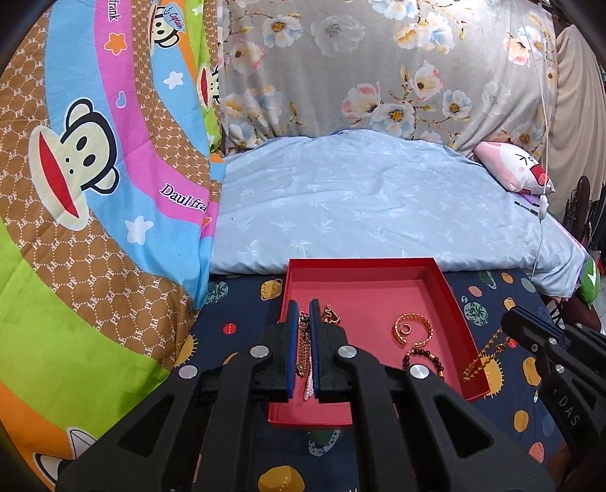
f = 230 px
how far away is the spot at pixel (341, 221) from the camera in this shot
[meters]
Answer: 0.470m
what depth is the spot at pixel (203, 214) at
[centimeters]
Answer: 44.2cm
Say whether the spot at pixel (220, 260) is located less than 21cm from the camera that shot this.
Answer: No
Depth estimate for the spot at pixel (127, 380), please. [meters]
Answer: 0.182m
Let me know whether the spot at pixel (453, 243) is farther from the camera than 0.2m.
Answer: Yes
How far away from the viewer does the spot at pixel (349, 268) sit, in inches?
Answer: 14.4in
